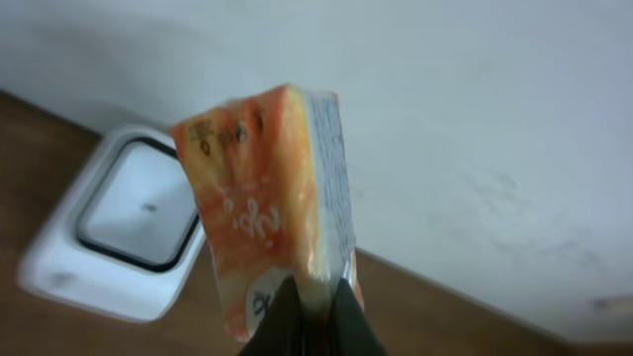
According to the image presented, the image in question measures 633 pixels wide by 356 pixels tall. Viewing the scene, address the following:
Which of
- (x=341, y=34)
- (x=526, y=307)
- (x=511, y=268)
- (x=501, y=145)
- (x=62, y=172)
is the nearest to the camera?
(x=341, y=34)

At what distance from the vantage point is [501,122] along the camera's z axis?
0.750 feet

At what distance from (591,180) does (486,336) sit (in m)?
0.35

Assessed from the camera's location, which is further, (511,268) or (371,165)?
(511,268)

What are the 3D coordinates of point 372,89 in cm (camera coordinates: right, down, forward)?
(4.1, -6.1, 22.4)

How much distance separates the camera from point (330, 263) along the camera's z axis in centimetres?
8.4

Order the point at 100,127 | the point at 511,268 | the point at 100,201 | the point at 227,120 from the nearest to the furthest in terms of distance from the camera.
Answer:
the point at 227,120 < the point at 100,201 < the point at 100,127 < the point at 511,268

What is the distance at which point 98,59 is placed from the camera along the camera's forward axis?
9.45 inches

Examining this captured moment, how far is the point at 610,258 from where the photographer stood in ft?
1.16

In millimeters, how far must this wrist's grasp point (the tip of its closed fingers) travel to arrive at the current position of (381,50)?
161

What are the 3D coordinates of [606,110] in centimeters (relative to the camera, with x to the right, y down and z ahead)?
(19.3, -4.4, 20.9)

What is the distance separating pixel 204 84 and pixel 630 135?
309 millimetres

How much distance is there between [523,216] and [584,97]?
14.7 cm

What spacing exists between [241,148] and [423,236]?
0.34m

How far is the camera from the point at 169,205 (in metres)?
0.24

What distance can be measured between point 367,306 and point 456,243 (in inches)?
5.18

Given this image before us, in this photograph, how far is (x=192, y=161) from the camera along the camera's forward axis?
0.321 ft

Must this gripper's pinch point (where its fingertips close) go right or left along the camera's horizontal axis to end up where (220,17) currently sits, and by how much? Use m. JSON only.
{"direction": "left", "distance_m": 0.058}

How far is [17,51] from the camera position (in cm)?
24.5

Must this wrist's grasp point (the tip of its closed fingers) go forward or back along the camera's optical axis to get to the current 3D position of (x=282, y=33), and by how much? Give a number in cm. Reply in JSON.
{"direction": "forward", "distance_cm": 10.7}

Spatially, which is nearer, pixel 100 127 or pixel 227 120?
pixel 227 120

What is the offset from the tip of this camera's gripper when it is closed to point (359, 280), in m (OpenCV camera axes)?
(0.058, 0.096, 0.312)

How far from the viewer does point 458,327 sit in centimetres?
47.4

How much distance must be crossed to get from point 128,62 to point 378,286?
1.207 feet

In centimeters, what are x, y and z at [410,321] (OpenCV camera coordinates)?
(13.0, 19.3, 42.6)

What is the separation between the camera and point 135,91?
26.1 cm

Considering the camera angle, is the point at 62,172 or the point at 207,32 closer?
the point at 207,32
